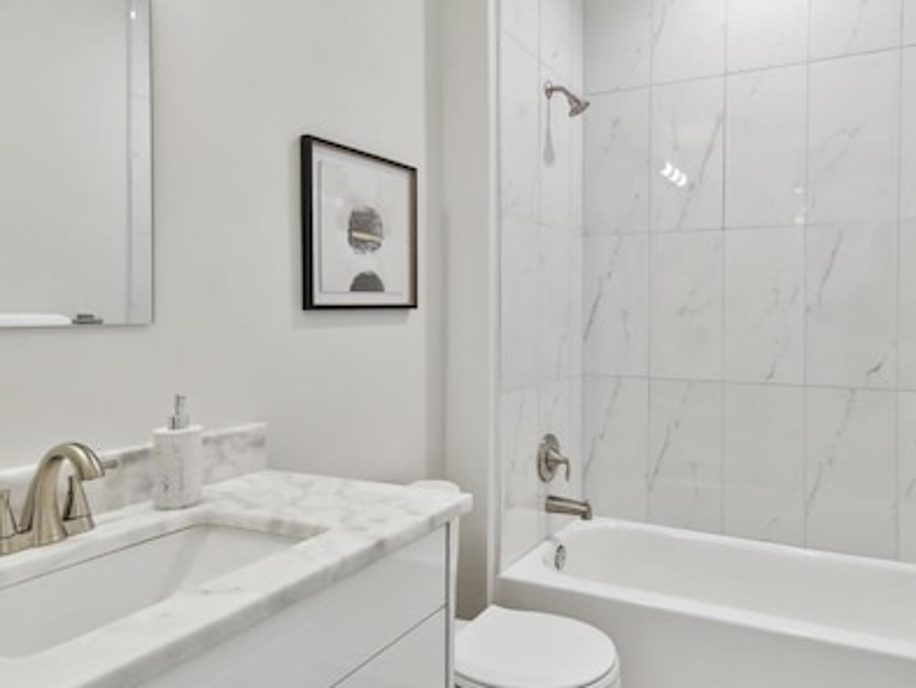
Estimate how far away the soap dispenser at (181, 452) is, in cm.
114.3
